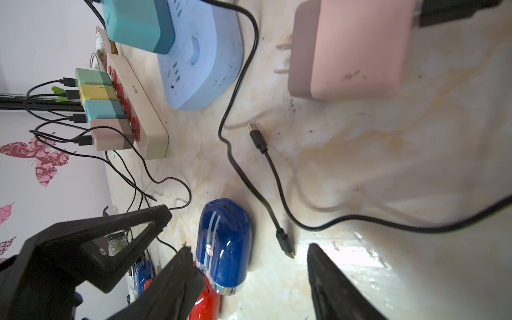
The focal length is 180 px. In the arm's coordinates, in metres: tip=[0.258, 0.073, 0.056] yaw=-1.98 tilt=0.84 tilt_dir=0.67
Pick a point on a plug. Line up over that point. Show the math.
Plug: pixel (285, 243)
Where the gripper would land: (295, 225)
Gap right in the image ≈ -0.007 m
Gap up in the image ≈ -0.015 m
Image right, in the arm's axes = (cos(yaw), sin(yaw)) = (cos(-1.98), sin(-1.98)) = (-0.398, -0.917)
Image up, in the arm's axes = (-sin(yaw), cos(yaw)) = (0.917, -0.398)
Move = gap right × image right + gap up × image up = -0.007 × (-0.398, -0.917) + (-0.015) × (0.917, -0.398) = (-0.011, 0.012) m
Goal = tip + move = (0.258, 0.073) + (-0.011, 0.012) = (0.247, 0.085) m
Distance to move = √((-0.011)² + 0.012²) = 0.016 m
Lined up before the move (within 0.02 m)? 0.016 < 0.02, so yes
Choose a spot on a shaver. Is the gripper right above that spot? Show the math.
Shaver: pixel (224, 243)
Where the gripper would land: (295, 225)
Gap right in the image ≈ -0.050 m
Gap up in the image ≈ -0.023 m
Image right, in the arm's axes = (cos(yaw), sin(yaw)) = (cos(-1.98), sin(-1.98)) = (-0.398, -0.917)
Image up, in the arm's axes = (-sin(yaw), cos(yaw)) = (0.917, -0.398)
Move = gap right × image right + gap up × image up = -0.050 × (-0.398, -0.917) + (-0.023) × (0.917, -0.398) = (-0.001, 0.055) m
Goal = tip + move = (0.258, 0.073) + (-0.001, 0.055) = (0.257, 0.128) m
Distance to move = √((-0.001)² + 0.055²) = 0.055 m
Lined up (within 0.02 m)? 0.055 ≥ 0.02, so no
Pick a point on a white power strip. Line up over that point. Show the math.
White power strip: pixel (139, 111)
Where the gripper would land: (295, 225)
Gap right in the image ≈ -0.256 m
Gap up in the image ≈ 0.092 m
Image right, in the arm's axes = (cos(yaw), sin(yaw)) = (cos(-1.98), sin(-1.98)) = (-0.398, -0.917)
Image up, in the arm's axes = (-sin(yaw), cos(yaw)) = (0.917, -0.398)
Move = gap right × image right + gap up × image up = -0.256 × (-0.398, -0.917) + 0.092 × (0.917, -0.398) = (0.186, 0.198) m
Goal = tip + move = (0.258, 0.073) + (0.186, 0.198) = (0.444, 0.271) m
Distance to move = √(0.186² + 0.198²) = 0.272 m
Lined up before the move (within 0.02 m)? 0.272 ≥ 0.02, so no
